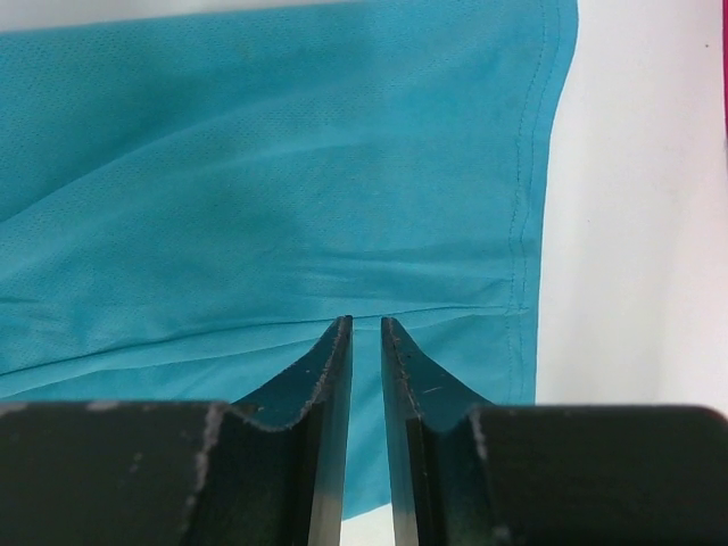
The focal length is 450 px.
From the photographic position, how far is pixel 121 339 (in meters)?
0.195

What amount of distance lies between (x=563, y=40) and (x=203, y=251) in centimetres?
19.9

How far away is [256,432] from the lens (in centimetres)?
4.2

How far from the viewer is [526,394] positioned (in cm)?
27.4

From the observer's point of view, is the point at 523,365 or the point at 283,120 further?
the point at 523,365

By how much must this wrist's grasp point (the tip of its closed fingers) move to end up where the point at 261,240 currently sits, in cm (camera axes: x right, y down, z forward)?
(-4.9, -3.3, 5.7)

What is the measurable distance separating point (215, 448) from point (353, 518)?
0.274m

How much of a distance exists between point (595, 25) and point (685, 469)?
0.250m

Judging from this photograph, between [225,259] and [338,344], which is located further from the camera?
[225,259]

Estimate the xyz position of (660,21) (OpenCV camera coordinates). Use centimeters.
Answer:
(15.0, -13.1, 22.6)

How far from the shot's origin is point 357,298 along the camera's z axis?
0.228 m

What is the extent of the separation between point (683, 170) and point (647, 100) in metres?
0.050

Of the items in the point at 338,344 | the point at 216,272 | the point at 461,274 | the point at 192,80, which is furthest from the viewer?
the point at 461,274

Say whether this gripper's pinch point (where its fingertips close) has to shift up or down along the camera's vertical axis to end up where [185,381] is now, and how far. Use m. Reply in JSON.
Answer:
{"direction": "down", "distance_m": 0.034}

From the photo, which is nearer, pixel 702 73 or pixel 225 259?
pixel 225 259

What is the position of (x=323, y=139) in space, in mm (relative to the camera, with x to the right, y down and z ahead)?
(-21, -62, 202)

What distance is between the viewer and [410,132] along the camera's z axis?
210mm

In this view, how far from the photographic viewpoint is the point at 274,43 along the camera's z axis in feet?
0.610

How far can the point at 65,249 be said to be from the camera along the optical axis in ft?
0.594

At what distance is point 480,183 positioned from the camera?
22.4 cm

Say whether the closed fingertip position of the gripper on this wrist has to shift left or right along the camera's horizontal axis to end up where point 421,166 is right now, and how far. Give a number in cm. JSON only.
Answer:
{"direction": "right", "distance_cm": 2.7}

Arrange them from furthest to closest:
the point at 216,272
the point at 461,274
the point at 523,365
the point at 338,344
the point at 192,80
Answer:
the point at 523,365 → the point at 461,274 → the point at 216,272 → the point at 192,80 → the point at 338,344

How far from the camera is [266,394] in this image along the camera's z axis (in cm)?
8.4

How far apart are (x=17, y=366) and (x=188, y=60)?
0.487ft

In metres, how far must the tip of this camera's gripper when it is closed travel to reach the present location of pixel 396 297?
0.086

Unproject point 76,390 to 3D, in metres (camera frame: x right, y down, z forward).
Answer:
(-0.133, 0.052, 0.201)

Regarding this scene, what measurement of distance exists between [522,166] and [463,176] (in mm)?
32
